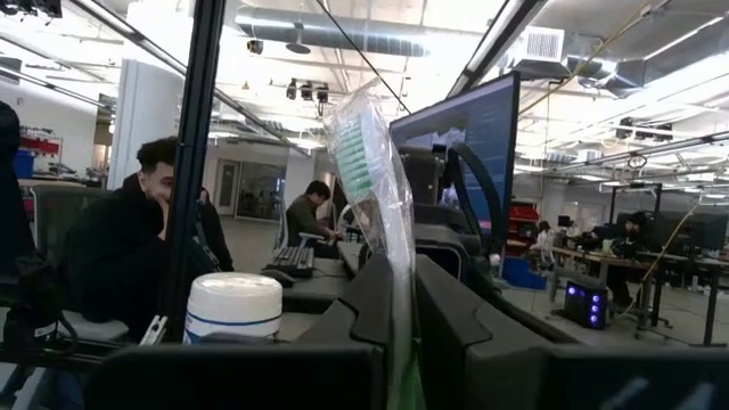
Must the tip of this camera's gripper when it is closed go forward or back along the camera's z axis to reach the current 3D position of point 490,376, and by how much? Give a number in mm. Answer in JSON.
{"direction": "back", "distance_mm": 59}

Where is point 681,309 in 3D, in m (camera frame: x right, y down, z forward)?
(4.091, 1.321, 4.685)

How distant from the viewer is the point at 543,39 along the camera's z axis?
3462mm

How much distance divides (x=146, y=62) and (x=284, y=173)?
2230 mm

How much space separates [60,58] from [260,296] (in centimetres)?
608.4

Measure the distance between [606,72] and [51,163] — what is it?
6927 millimetres

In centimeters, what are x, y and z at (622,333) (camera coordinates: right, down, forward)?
(292.7, 143.1, 411.8)

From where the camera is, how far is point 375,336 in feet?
0.198

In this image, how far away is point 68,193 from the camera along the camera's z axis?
117.0cm

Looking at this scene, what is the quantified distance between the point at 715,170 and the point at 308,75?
5.654 metres

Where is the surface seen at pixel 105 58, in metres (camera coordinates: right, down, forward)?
(-3.353, -1.920, 4.738)

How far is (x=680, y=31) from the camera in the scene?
3.373 metres

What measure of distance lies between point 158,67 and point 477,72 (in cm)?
316.5

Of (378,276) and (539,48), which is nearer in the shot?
(378,276)

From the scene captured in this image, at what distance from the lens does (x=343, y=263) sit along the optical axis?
1368 millimetres

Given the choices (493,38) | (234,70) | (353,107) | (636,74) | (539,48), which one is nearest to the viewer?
(353,107)

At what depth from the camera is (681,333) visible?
13.311ft

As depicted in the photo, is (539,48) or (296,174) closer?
(539,48)

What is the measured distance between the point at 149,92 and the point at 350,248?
348.6 centimetres

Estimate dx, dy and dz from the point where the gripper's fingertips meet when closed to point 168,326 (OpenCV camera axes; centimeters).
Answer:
(-31.5, 16.8, 46.0)

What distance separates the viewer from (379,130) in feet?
0.348

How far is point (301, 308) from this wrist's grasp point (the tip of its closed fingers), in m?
0.914

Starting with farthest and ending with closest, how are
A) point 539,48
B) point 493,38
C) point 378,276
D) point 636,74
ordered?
point 636,74 > point 539,48 > point 493,38 > point 378,276

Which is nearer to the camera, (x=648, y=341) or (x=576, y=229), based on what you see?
(x=648, y=341)

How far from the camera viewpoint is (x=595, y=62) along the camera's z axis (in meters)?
3.763

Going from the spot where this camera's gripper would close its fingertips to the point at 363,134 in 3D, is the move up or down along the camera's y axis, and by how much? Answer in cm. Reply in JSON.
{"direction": "up", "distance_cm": 3.9}

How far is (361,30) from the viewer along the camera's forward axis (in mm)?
3595
